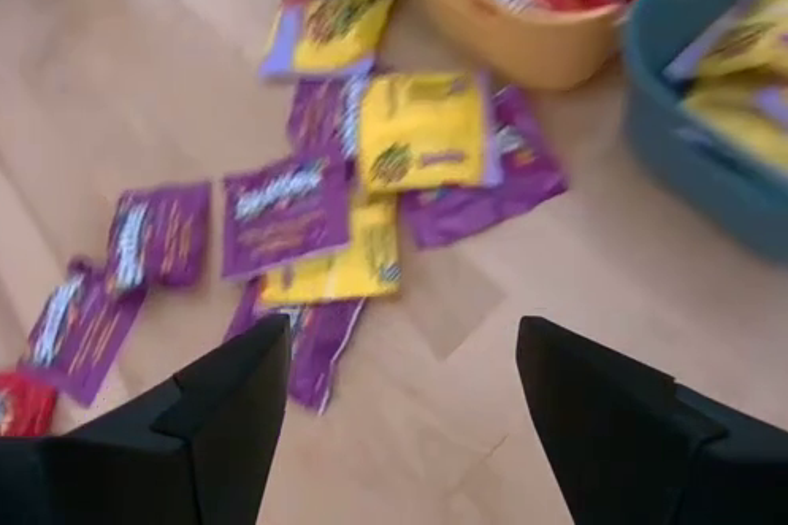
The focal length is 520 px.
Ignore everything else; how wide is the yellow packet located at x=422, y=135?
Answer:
About 77mm.
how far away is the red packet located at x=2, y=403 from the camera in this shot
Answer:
About 316mm.
